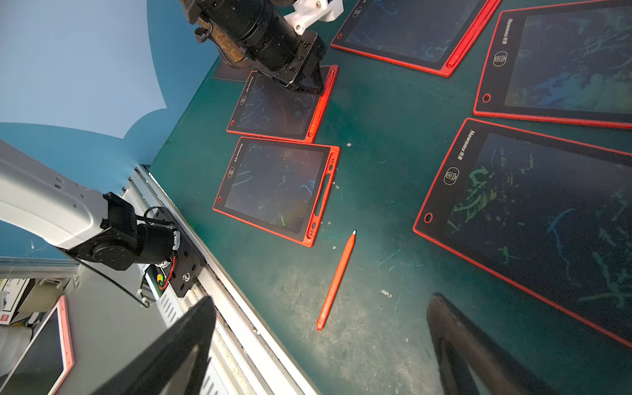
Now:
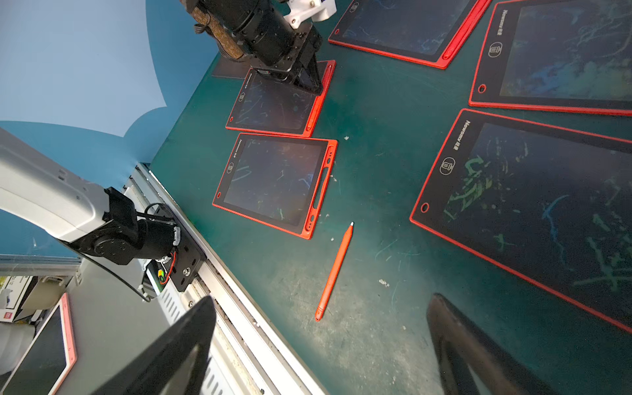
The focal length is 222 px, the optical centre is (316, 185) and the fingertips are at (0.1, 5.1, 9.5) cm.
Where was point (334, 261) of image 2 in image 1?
[336, 270]
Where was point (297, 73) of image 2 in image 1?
[299, 83]
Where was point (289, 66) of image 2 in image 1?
[292, 78]
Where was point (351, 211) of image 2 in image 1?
[353, 219]
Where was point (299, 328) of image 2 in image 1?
[300, 337]
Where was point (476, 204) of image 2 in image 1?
[480, 216]
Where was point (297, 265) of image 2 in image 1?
[299, 273]
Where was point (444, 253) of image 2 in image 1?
[448, 265]
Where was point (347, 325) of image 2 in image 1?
[349, 336]
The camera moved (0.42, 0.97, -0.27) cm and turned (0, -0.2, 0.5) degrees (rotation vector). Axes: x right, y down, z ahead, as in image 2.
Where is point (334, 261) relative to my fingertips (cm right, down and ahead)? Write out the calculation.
Match in image 1: (336, 270)
Lens distortion: small
With the camera's turn undone = (336, 270) rotated by (0, 0.2, -0.5) degrees = (338, 270)
Shift in y = 270 − 261 = 9 px, too small to triangulate
Depth ≈ 28.8 cm
Right of the camera ≈ 2.4 cm
Down from the camera ≈ 9.3 cm
From the fingertips = (right, down, depth) − fingertips = (2.4, 9.3, 28.8) − (0.1, 5.1, 9.5) = (2.3, 4.2, 19.3) cm
Would the fingertips close on that exact spot? no
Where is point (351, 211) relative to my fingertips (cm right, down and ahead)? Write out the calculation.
Match in image 1: (353, 219)
Lens distortion: small
With the camera's turn undone = (353, 219) rotated by (0, 0.2, -0.5) degrees = (354, 219)
Shift in y = 219 − 211 = 8 px, too small to triangulate
Depth ≈ 29.9 cm
Right of the camera ≈ 4.8 cm
Down from the camera ≈ 3.3 cm
From the fingertips = (right, down, depth) − fingertips = (4.8, 3.3, 29.9) − (0.1, 5.1, 9.5) = (4.7, -1.8, 20.4) cm
Would the fingertips close on that exact spot? no
